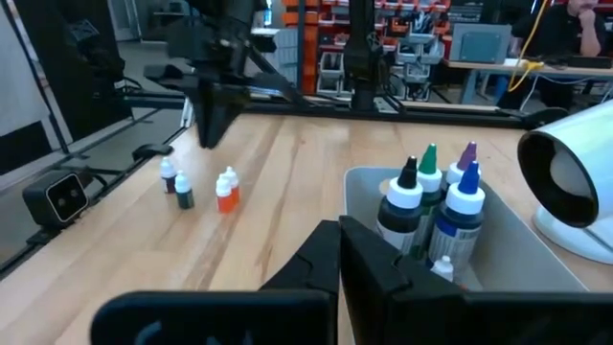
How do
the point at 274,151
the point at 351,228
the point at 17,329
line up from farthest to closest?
the point at 274,151 > the point at 17,329 > the point at 351,228

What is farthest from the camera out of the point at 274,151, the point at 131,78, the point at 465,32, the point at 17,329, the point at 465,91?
the point at 465,91

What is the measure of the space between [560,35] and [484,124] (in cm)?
205.1

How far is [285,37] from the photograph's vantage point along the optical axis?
249.7 cm

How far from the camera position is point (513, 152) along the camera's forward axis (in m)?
0.563

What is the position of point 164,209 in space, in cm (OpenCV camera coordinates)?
(-17.5, 4.1, 37.8)

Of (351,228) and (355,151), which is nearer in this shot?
(351,228)

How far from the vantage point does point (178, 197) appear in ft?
1.228

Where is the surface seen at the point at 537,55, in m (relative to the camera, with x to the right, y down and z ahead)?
(1.531, -0.806, 2.080)

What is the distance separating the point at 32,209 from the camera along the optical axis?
12.58 inches

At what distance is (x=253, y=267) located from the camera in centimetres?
30.0

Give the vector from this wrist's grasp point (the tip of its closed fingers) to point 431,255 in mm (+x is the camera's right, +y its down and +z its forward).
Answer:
(98, 53, 169)

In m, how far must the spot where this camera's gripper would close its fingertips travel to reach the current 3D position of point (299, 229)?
0.249

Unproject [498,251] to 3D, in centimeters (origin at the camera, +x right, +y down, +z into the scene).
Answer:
(16.4, 6.6, 26.9)

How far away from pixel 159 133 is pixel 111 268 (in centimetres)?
271.5

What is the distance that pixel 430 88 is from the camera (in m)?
2.128

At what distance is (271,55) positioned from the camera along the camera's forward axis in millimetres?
2732

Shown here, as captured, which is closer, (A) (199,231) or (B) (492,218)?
(B) (492,218)

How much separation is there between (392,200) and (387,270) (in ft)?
0.634

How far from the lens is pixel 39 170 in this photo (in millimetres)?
2099

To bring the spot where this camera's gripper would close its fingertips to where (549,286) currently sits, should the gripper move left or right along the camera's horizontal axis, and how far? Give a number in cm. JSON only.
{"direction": "right", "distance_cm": 15.5}

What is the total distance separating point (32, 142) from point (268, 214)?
2.474 metres

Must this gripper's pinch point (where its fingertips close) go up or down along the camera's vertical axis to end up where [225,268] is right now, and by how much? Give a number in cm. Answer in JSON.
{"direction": "down", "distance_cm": 7.0}

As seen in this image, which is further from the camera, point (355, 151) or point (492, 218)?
point (355, 151)

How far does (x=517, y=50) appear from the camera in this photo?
2.003m

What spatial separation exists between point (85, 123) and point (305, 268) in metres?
3.017

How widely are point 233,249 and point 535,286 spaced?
0.855 ft
